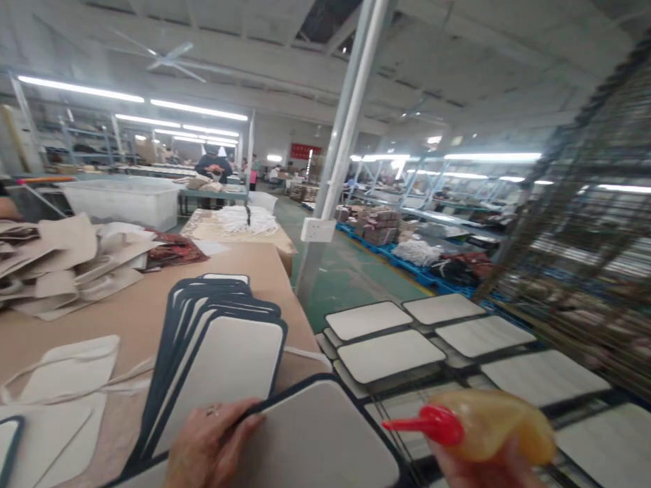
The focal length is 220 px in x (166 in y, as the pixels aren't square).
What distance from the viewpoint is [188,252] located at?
0.965m

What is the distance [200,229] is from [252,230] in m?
0.349

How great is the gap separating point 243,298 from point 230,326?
0.085m

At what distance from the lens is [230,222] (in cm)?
154.0

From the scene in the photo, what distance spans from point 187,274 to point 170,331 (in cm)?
49.9

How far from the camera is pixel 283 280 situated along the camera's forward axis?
868 mm

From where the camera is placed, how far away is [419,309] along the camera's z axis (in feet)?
3.079

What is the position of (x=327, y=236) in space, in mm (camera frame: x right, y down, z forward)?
(4, -26, 638)

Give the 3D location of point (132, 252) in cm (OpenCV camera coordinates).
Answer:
(-71.8, 4.5, 74.3)

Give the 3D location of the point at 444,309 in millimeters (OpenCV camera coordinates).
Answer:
(473, 356, 955)

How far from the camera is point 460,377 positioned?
69.6cm

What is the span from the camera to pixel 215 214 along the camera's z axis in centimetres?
170.5

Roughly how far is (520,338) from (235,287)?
98.8 centimetres

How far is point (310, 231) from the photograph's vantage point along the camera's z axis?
61.4cm

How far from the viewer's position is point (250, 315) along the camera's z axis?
1.344ft

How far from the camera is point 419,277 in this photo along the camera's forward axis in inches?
114.34
